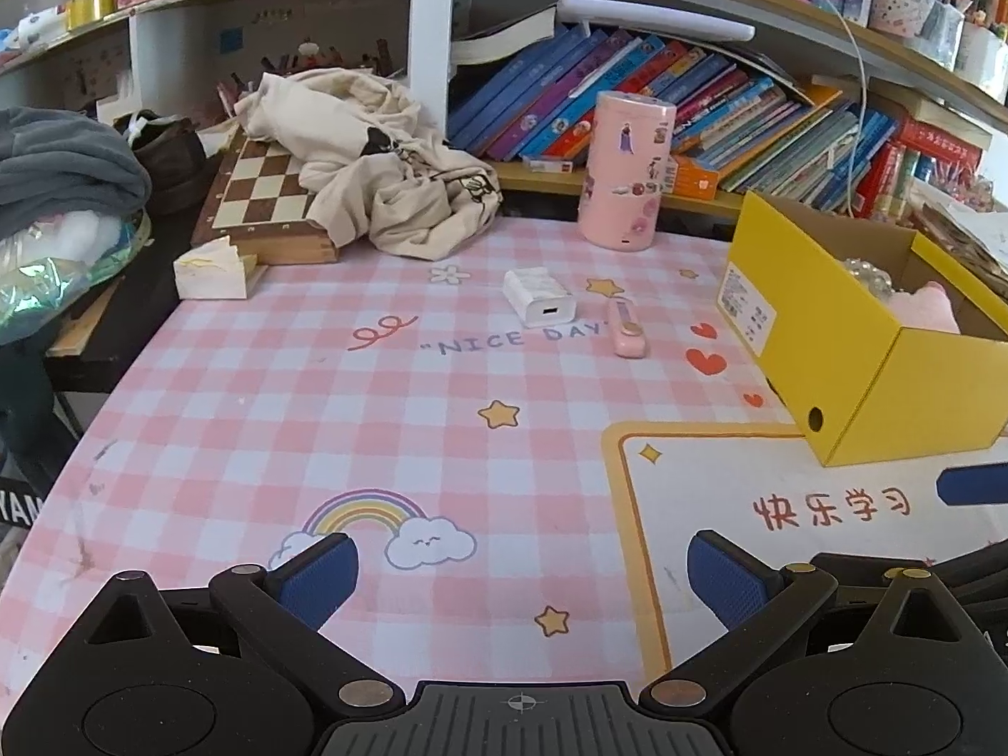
[request] teleop here, will the white charger fit between the pads at 8 cm open? Reply YES or NO.
[reply] YES
[request] How far into the scene is the yellow cardboard box, counting from the camera? Reply in plain English.
[reply] The z-distance from the camera to the yellow cardboard box is 28.1 cm.
[request] Estimate the camera's range to the white charger. Reply in plain English.
[reply] The distance between the lens and the white charger is 40.6 cm.
